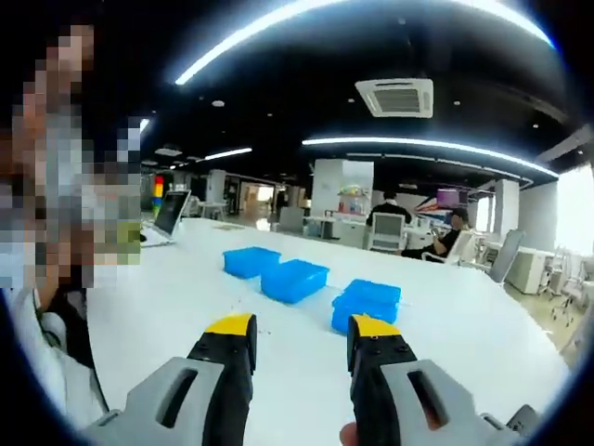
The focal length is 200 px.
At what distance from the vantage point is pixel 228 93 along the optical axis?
7.822 ft

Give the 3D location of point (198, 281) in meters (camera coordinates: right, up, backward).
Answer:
(-0.275, -0.151, -0.461)

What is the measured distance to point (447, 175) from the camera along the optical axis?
4.302m

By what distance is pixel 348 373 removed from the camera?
217 mm

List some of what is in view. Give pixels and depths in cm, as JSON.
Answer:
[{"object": "laptop", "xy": [167, 218], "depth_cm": 82.4}]

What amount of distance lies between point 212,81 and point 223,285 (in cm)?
289.7

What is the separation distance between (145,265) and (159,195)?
3.348 ft

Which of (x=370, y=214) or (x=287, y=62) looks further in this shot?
(x=370, y=214)

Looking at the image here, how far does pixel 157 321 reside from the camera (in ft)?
0.835

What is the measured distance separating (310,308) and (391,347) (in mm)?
371

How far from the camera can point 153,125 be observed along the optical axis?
3.081 m

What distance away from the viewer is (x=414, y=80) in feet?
4.602

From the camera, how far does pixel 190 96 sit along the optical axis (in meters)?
2.329

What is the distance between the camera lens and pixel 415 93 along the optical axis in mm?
1618

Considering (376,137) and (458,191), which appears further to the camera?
(376,137)

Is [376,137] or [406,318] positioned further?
[376,137]

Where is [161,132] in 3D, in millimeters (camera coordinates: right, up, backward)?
(-3370, 2219, -3471)

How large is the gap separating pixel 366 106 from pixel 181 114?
3369 millimetres
